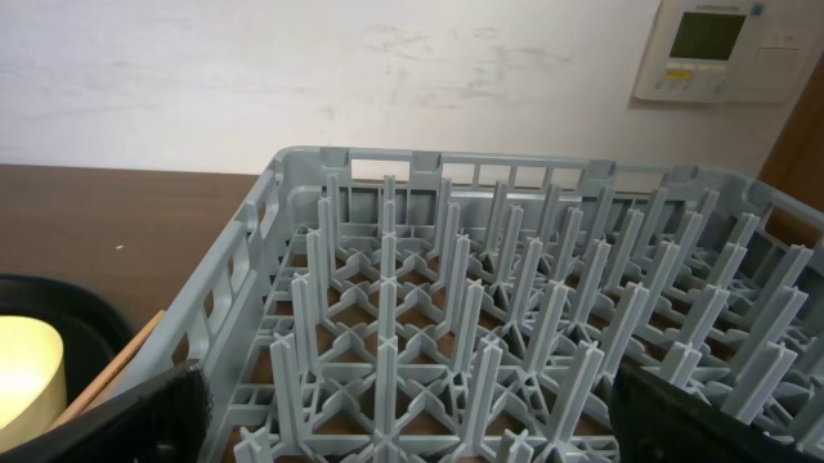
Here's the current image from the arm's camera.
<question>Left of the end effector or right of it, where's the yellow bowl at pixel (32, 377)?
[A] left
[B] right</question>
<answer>[A]</answer>
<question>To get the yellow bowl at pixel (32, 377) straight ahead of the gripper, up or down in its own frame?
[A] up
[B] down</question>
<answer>[B]</answer>
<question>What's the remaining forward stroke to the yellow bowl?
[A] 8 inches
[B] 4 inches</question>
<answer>[B]</answer>
